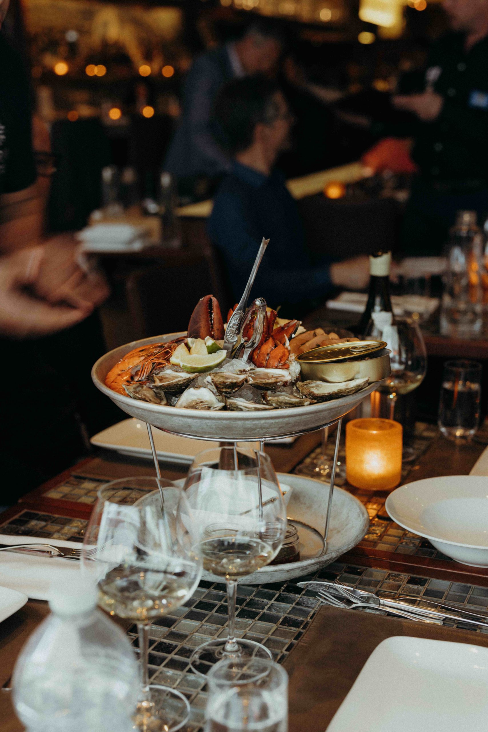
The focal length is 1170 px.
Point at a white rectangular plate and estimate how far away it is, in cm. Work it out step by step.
Pixel: (163, 443)
Opposite edges: (93, 437), (292, 441)
Size in pixels = sqrt((292 - 93)^2 + (441 - 437)^2) = 199 px
Real size: about 31.0 cm
Distance from the camera = focal length * real size / size in pixels = 1170 * 31.0 / 199 = 182.3 cm
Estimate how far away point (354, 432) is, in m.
1.692
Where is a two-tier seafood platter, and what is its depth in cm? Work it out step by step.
Pixel: (233, 376)
Opposite edges: (92, 376), (386, 374)
Size in pixels = sqrt((386 - 92)^2 + (376 - 374)^2) = 294 px
Real size: about 34.1 cm
Distance from the camera = focal length * real size / size in pixels = 1170 * 34.1 / 294 = 135.7 cm
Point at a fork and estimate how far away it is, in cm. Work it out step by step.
Pixel: (367, 604)
Opposite edges: (317, 596), (442, 622)
Size in pixels = sqrt((442 - 317)^2 + (622 - 596)^2) = 128 px
Real size: about 14.7 cm
Distance from the camera = focal length * real size / size in pixels = 1170 * 14.7 / 128 = 134.4 cm
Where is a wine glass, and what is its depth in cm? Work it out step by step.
Pixel: (233, 530)
Opposite edges: (229, 655), (235, 446)
Size in pixels = sqrt((235 - 229)^2 + (655 - 446)^2) = 209 px
Real size: about 21.4 cm
Distance from the camera = focal length * real size / size in pixels = 1170 * 21.4 / 209 = 119.8 cm
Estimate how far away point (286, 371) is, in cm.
135.4
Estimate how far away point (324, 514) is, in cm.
154.8
